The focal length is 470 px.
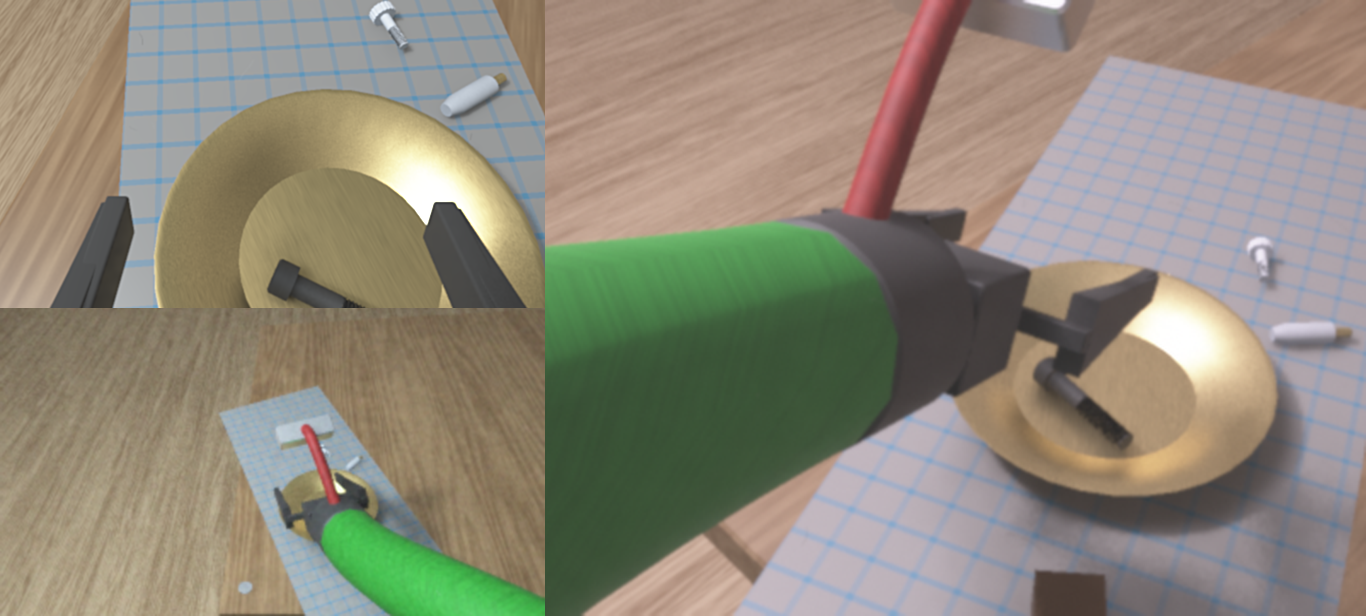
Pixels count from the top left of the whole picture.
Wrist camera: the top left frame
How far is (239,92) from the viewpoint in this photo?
0.852 feet

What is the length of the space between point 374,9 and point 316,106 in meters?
0.085

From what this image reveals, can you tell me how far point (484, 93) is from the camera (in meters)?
0.258

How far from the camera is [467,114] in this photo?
0.263 m

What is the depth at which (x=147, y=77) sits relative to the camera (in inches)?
10.23

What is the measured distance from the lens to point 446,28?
29.0 centimetres

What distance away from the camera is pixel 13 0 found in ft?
4.369

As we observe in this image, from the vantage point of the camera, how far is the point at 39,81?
47.75 inches

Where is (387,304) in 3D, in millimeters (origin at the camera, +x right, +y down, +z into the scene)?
(49, 65, 212)

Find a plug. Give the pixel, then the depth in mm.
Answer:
(472,94), 255 mm

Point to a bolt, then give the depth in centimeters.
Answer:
(338,306), 19.7 centimeters

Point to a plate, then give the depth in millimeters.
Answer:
(334, 222), 226 millimeters

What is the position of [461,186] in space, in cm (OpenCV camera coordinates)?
(8.8, 1.5, 22.7)

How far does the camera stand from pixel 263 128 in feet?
0.758
